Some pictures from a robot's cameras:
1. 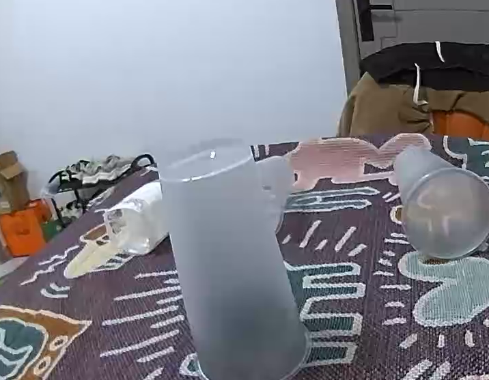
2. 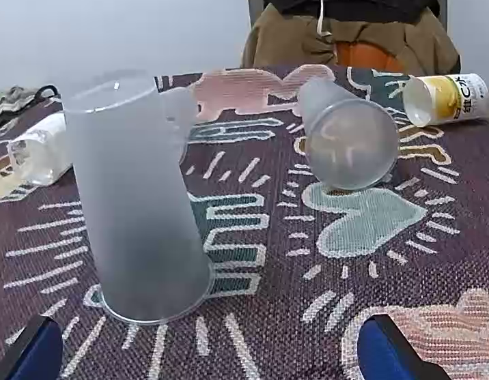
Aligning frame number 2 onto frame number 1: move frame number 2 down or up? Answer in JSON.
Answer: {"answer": "down"}
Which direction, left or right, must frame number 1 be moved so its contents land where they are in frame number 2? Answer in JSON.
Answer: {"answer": "left"}
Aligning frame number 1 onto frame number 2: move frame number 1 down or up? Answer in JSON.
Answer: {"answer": "up"}
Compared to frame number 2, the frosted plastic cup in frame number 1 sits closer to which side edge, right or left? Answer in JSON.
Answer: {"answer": "right"}
